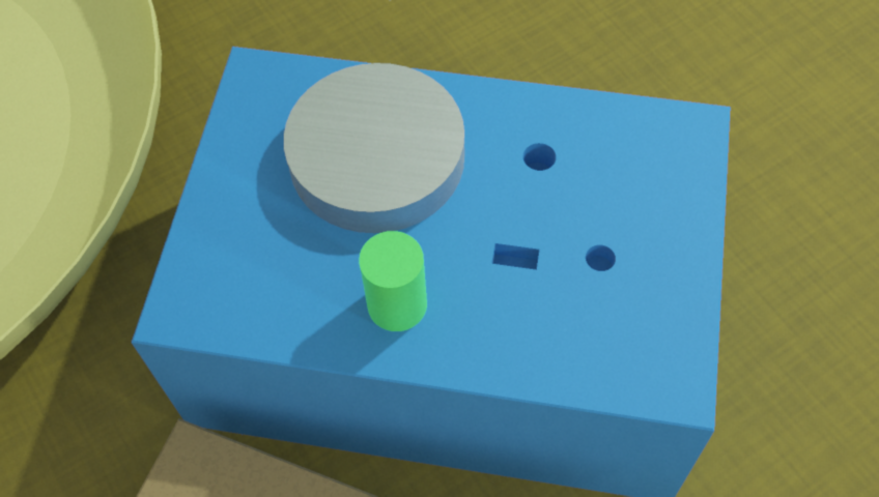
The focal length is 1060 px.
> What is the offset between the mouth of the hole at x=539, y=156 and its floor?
1.0 cm
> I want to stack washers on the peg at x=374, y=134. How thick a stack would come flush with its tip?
1.1 cm
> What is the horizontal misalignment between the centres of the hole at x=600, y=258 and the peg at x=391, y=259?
5.6 cm
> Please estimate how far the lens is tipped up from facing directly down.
29°
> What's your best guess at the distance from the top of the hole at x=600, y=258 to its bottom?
0.6 cm
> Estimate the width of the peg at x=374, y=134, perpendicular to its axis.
5.0 cm
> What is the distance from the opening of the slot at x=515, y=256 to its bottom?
0.6 cm
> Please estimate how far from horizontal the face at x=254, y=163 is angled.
0°
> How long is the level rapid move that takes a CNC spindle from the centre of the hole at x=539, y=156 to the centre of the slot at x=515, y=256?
3.3 cm
